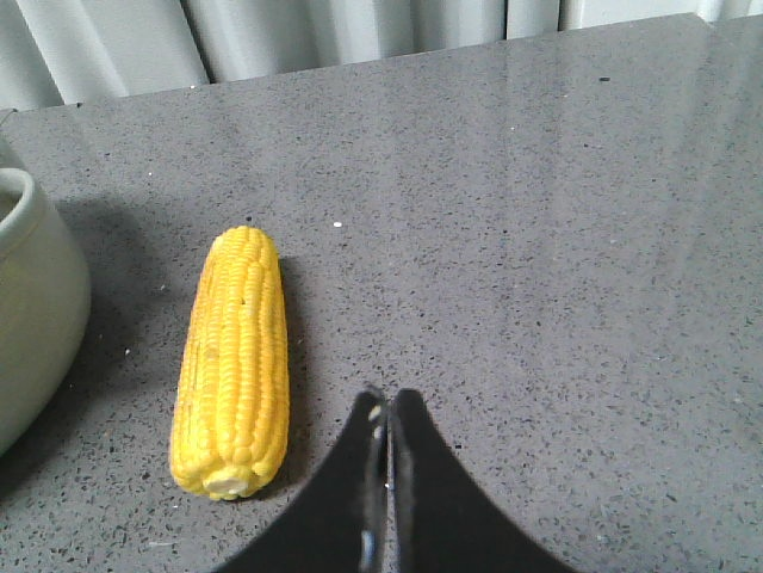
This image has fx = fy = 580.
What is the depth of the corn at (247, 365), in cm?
27.3
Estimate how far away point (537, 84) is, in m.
0.51
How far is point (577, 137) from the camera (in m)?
0.45
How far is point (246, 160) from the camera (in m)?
0.48
